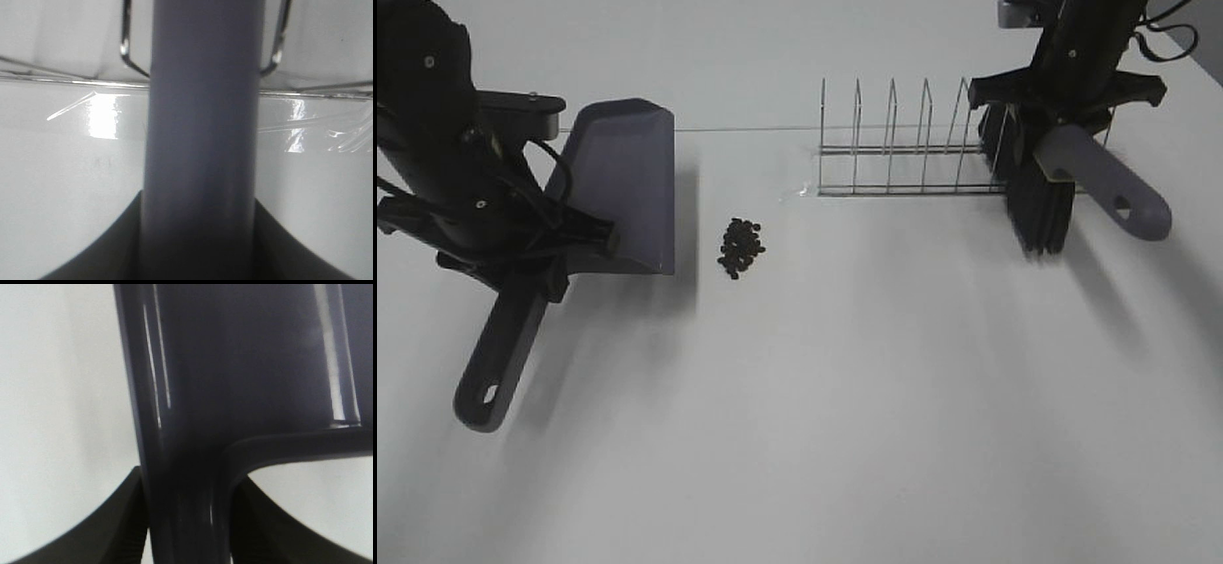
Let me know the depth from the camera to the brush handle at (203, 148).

~8.0 cm

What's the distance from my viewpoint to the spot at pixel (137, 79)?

~18.5 cm

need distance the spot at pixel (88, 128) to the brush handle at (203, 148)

~12.7 cm

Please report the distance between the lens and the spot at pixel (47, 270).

~21.0 cm

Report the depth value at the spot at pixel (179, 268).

~8.2 cm

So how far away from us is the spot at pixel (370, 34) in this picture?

~17.5 cm

